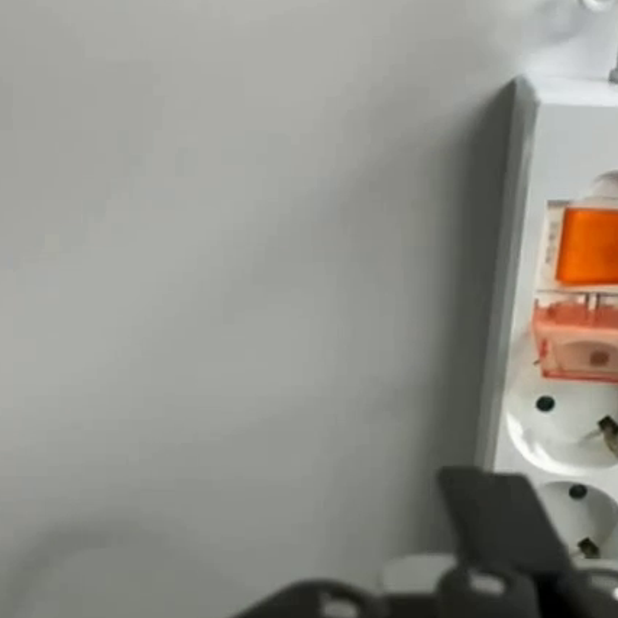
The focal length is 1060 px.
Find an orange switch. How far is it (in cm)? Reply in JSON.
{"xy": [602, 233], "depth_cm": 27.1}
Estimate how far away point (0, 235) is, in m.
0.328
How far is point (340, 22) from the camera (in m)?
0.291
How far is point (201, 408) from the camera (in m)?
0.347
